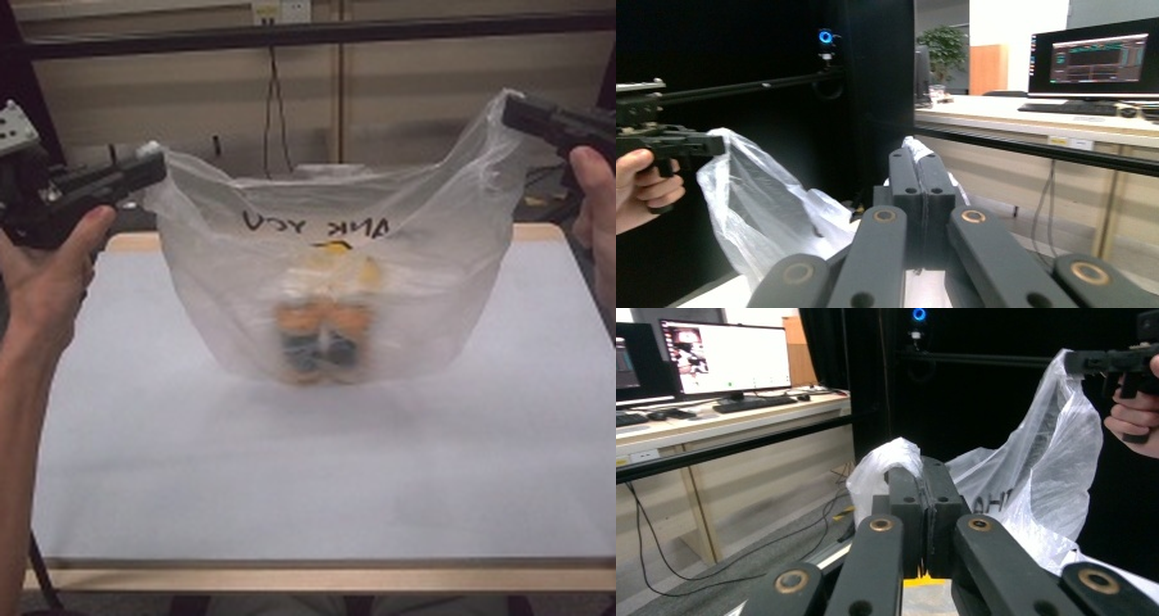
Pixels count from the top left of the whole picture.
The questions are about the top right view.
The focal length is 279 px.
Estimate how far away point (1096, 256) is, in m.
1.33
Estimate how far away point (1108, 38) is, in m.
1.35
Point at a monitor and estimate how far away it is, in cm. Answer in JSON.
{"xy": [1094, 60], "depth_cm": 140.9}
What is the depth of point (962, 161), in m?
1.70
